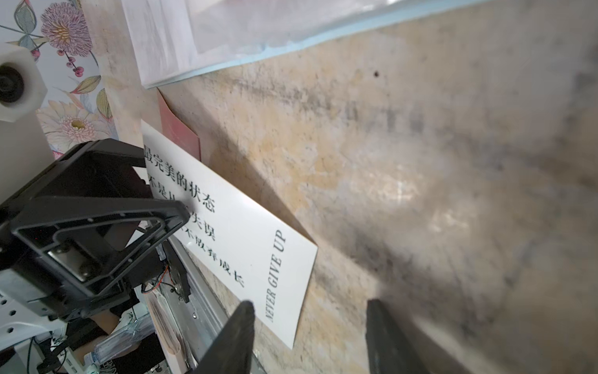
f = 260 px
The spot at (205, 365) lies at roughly seven centimetres from the camera.
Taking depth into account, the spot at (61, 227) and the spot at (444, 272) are eighteen centimetres apart.
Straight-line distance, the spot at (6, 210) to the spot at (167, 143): nine centimetres.
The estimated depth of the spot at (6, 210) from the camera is sixteen centimetres.
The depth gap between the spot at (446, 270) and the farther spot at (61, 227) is seven centimetres.
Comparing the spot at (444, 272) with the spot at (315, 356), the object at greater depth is the spot at (315, 356).
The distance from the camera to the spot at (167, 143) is seventeen centimetres.
